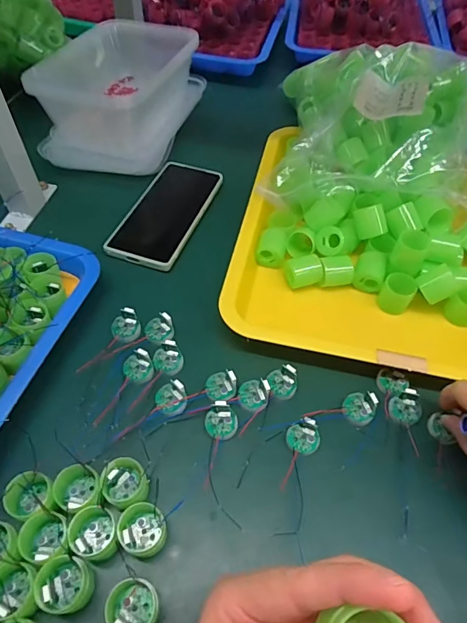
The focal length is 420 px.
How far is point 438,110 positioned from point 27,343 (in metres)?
0.513

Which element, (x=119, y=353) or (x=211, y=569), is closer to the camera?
(x=211, y=569)

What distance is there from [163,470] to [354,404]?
0.160 metres

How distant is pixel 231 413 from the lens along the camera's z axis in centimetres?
33.7

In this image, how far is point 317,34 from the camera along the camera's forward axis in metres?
0.685

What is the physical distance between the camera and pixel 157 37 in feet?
1.842

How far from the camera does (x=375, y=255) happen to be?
1.343 ft

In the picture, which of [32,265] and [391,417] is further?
[32,265]

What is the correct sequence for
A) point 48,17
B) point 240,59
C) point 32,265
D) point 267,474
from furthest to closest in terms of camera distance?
1. point 240,59
2. point 48,17
3. point 32,265
4. point 267,474

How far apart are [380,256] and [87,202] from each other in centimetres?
33.1

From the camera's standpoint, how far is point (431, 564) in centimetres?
28.9

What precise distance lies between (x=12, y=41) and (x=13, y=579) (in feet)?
1.960

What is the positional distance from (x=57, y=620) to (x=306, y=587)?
195mm

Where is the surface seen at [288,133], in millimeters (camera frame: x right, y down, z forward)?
(67, -218, 519)

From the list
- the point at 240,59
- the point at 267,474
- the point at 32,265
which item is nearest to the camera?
the point at 267,474

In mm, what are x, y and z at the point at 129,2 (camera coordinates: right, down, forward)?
(-140, -419, 575)

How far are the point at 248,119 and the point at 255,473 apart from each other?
54.4 centimetres

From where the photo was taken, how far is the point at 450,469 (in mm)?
325

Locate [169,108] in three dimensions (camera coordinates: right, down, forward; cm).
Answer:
(-8.0, -25.7, 53.6)

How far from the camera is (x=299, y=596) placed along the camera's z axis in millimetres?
155

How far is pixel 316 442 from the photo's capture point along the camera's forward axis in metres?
0.327

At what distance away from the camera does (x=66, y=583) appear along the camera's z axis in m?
0.267

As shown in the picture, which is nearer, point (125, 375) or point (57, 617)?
point (57, 617)
